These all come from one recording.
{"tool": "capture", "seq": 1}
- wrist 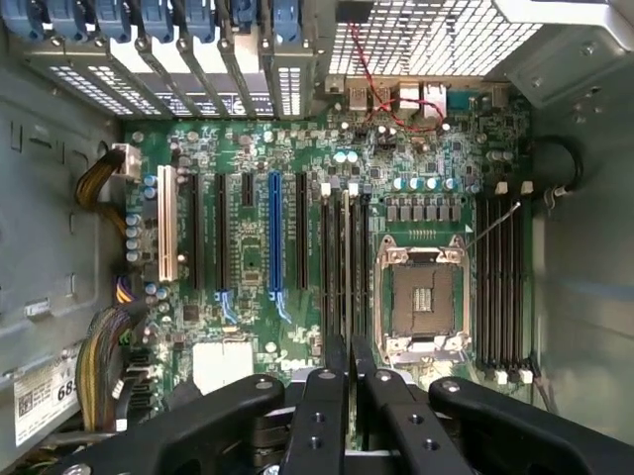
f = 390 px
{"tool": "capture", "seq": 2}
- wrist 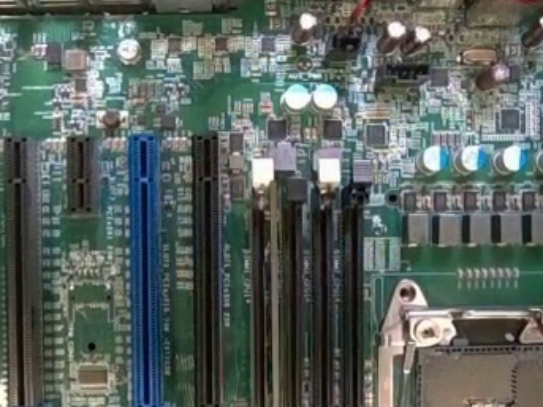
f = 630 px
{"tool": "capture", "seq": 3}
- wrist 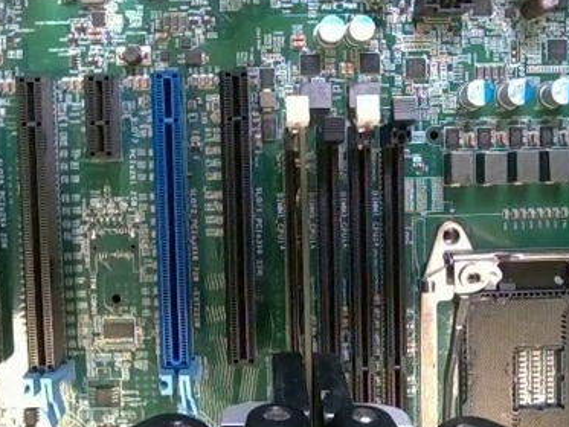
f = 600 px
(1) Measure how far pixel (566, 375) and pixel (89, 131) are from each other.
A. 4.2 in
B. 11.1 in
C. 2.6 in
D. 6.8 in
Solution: D. 6.8 in
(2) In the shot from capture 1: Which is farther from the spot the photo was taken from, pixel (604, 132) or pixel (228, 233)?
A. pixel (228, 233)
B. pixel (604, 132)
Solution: A. pixel (228, 233)
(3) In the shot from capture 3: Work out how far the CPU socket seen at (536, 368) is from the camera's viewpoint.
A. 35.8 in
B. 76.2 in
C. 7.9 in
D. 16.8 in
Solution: C. 7.9 in
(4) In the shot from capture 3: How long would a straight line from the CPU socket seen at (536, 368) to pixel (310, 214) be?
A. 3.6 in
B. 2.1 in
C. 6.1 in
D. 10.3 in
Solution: A. 3.6 in
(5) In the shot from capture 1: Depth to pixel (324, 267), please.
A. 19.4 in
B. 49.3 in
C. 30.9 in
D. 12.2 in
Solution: D. 12.2 in
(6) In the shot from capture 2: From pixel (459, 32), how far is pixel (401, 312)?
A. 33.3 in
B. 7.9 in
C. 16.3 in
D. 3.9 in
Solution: D. 3.9 in
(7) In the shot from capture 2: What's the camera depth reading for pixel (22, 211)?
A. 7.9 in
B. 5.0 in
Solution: A. 7.9 in
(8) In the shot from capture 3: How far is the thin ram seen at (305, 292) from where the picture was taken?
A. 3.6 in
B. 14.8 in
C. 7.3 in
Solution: C. 7.3 in
